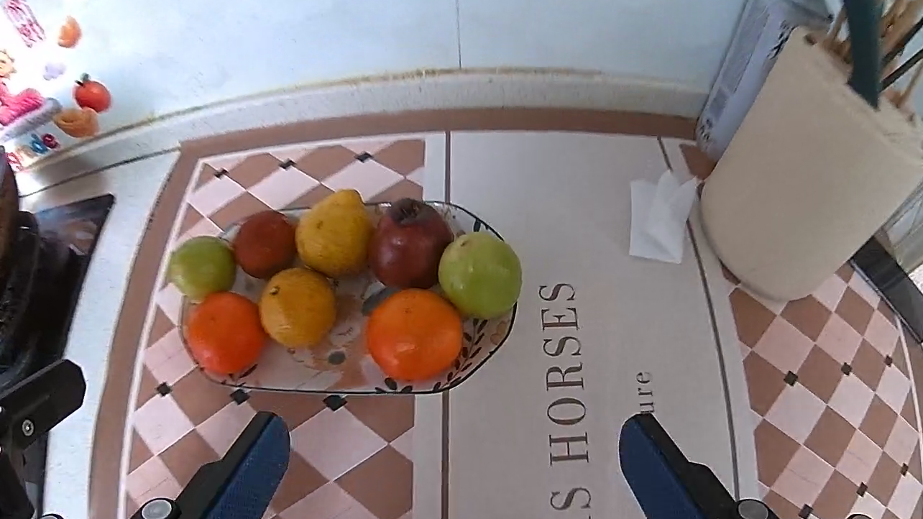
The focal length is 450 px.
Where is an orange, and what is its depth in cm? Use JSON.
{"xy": [413, 330], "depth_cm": 28.0}
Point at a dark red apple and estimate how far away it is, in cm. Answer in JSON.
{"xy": [410, 239], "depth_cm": 29.9}
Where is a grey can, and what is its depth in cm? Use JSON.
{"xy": [765, 35], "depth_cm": 25.9}
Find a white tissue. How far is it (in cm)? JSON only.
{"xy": [661, 207], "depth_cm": 34.8}
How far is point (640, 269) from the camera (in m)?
0.35
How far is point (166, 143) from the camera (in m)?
0.45
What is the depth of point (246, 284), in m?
0.34
